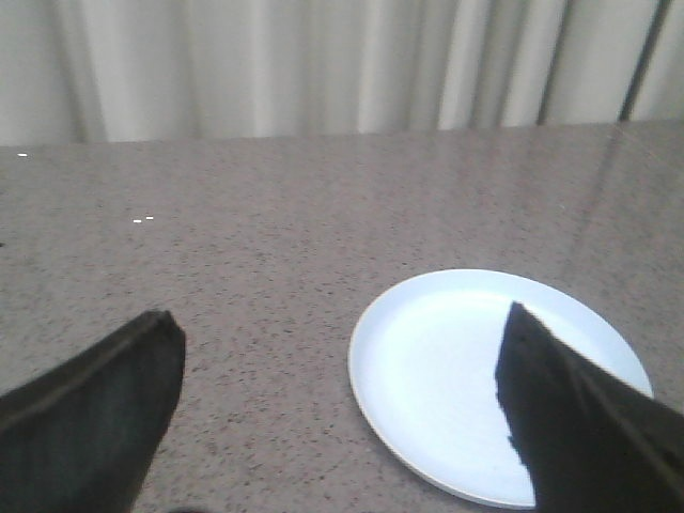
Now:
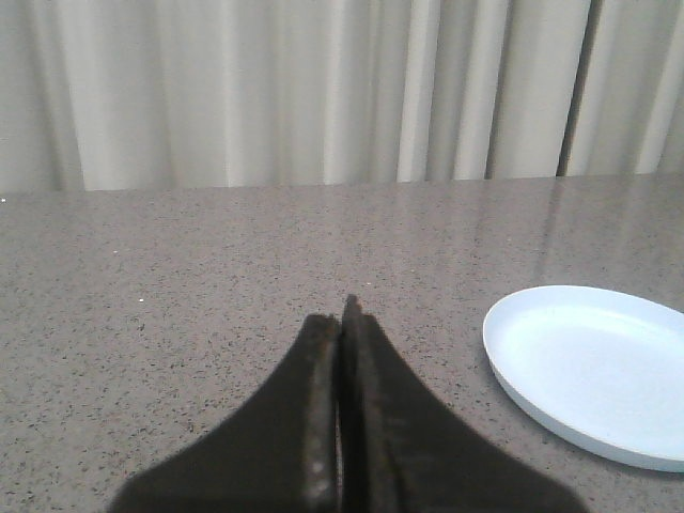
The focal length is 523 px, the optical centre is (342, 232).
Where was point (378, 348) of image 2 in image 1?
on the gripper
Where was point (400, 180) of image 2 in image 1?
[442, 127]
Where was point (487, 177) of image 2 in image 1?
[541, 123]
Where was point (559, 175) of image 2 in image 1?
[623, 120]
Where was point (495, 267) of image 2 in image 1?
[545, 244]
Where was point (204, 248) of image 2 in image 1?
[230, 216]
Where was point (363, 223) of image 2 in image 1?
[400, 185]
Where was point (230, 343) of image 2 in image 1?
[255, 339]
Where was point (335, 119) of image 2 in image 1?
[371, 60]
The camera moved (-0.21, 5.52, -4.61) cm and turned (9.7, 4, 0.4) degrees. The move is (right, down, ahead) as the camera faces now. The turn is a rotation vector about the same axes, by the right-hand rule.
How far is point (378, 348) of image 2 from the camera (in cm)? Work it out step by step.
Match in image 1: it moves with the camera, so can't triangulate
Depth by eye: about 9.7 cm
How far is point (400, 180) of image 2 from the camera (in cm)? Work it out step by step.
Match in image 1: (442, 127)
Lens distortion: small
Without the rotation = (442, 127) rotated by (-9.7, -4, -0.4) degrees = (403, 217)
Disparity in y = 217 - 180 = 37 px
Pixels from centre = 217 - 232 = -15 px
Depth = (focal length * move down - pixels from centre * move ahead) / disparity = (523 * 5.52 - (-15) * (-4.61)) / 37 = (2886.96 - 69.15) / 37 = 2817.81 / 37 = 76.2 cm
